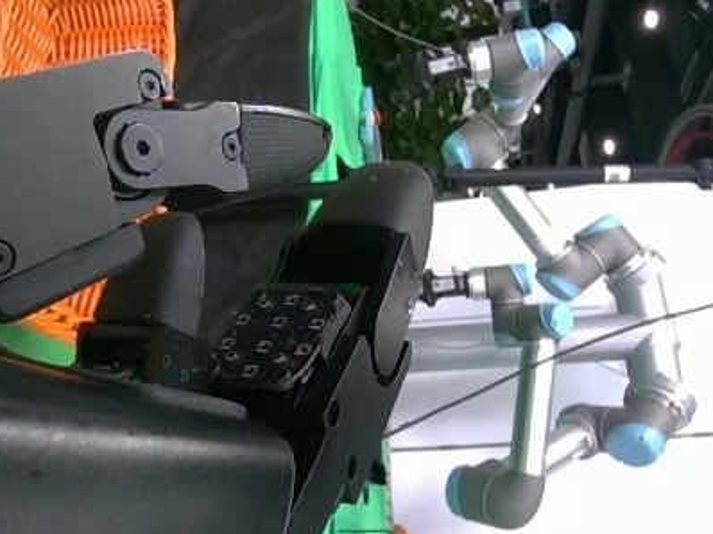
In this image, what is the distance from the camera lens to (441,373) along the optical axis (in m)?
1.793

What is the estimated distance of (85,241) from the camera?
104mm

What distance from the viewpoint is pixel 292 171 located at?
157 millimetres

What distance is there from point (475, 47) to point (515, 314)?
55.3 centimetres

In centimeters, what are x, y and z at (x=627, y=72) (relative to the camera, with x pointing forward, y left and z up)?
(563.4, -211.7, 152.3)

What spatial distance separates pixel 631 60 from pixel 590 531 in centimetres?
473.7

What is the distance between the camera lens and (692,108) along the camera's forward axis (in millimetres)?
5148

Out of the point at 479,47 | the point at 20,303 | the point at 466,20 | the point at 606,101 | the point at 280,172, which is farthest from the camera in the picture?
the point at 606,101

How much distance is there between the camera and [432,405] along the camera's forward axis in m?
1.904

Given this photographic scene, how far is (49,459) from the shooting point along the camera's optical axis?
7.2cm

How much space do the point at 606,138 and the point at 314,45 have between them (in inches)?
195.83

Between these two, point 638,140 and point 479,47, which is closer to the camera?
point 479,47

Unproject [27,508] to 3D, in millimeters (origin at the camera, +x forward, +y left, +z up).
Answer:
(69, 34, -25)

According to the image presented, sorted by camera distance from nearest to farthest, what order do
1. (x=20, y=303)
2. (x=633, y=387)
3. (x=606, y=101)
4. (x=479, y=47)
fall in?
1. (x=20, y=303)
2. (x=479, y=47)
3. (x=633, y=387)
4. (x=606, y=101)

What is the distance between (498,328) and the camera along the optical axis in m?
1.536

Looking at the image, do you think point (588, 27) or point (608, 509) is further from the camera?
point (588, 27)

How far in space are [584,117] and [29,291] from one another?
597.0cm

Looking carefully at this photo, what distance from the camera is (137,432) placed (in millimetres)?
83

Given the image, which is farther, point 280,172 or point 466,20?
point 466,20

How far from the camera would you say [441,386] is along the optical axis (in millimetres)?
1836

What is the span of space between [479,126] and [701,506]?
1.093m

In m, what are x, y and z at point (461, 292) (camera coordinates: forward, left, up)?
(1.571, -0.230, -0.058)

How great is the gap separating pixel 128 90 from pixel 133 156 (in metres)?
0.011
